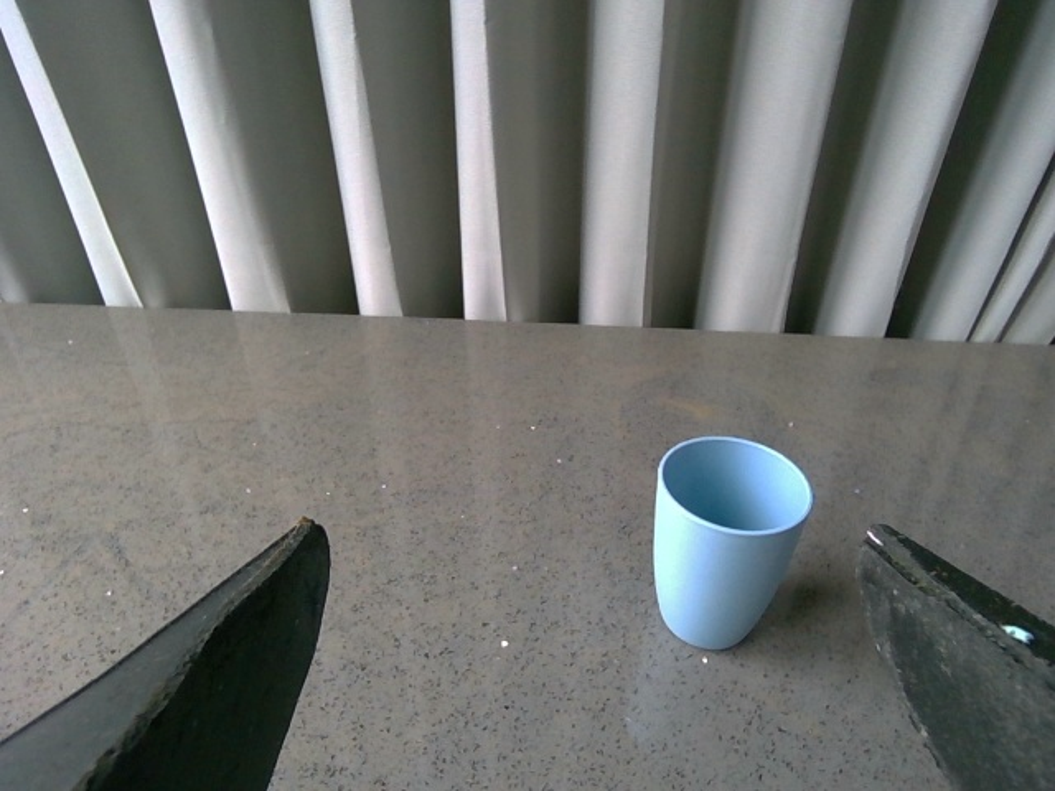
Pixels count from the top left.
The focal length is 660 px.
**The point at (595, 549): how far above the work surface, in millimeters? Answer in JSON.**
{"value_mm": 0}

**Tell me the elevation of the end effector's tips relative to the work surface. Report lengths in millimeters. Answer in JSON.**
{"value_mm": 241}

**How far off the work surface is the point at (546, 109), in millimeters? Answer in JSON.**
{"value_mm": 228}

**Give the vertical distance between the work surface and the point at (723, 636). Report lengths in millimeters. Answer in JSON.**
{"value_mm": 15}

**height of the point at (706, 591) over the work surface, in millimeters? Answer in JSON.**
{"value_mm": 54}

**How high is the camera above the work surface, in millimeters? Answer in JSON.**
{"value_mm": 313}

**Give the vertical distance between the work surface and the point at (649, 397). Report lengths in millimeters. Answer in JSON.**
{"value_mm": 0}

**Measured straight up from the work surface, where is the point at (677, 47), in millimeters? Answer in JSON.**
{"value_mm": 282}

